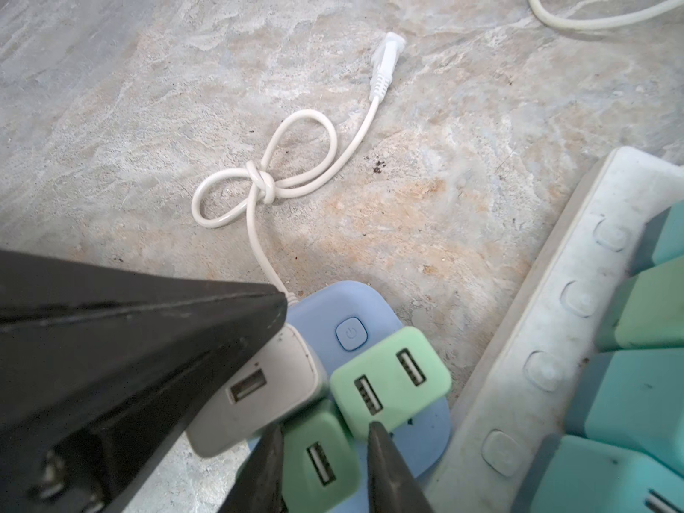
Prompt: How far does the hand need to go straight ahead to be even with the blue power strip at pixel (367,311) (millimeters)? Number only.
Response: 50

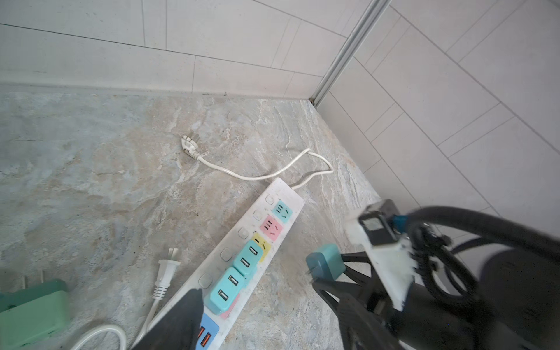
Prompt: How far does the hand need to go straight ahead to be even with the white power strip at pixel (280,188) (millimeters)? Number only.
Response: 279

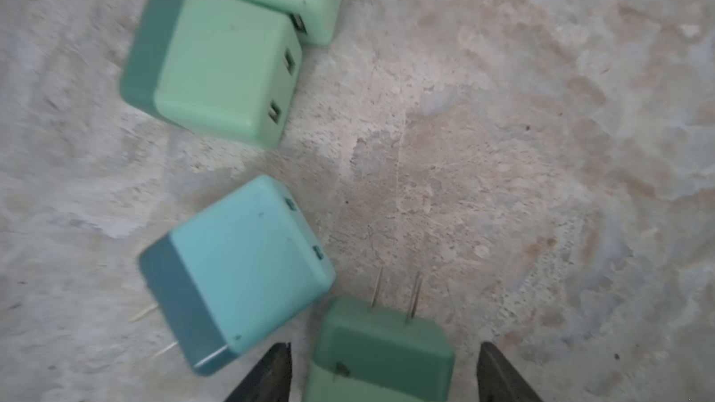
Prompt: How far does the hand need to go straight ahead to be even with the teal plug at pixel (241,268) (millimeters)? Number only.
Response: 6

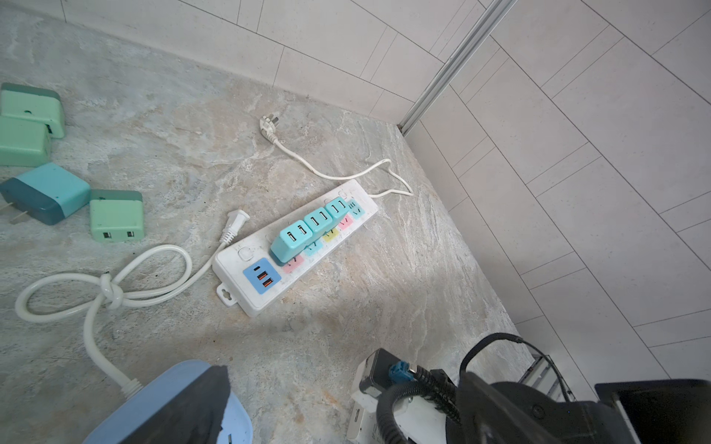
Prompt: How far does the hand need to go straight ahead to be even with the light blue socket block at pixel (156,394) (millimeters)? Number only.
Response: 54

